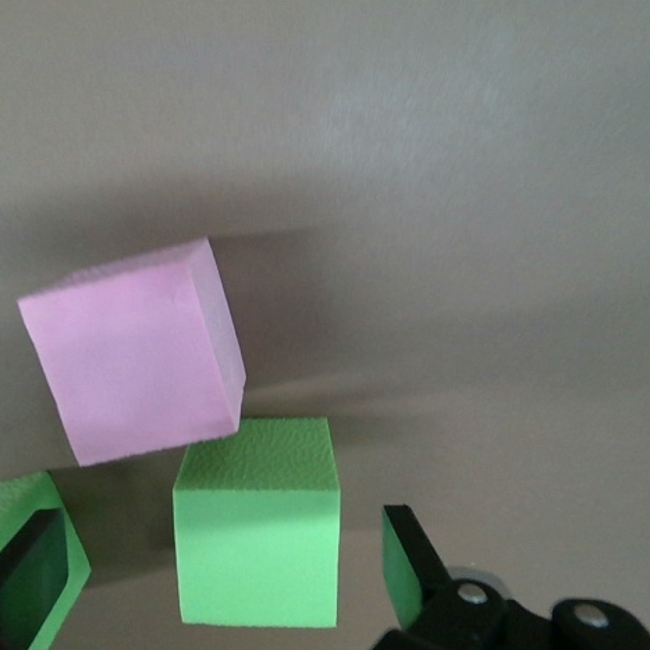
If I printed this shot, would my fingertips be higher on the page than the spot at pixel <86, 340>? No.
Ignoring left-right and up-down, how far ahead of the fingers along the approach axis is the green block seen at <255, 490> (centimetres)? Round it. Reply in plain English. Still 3 cm.
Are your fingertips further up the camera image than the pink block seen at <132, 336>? No.
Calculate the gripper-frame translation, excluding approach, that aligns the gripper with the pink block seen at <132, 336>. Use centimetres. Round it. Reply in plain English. Needs 3 cm left and 5 cm up to point at the pink block seen at <132, 336>.
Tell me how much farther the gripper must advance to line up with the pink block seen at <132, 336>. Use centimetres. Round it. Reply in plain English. Roughly 2 cm ahead of the tips.
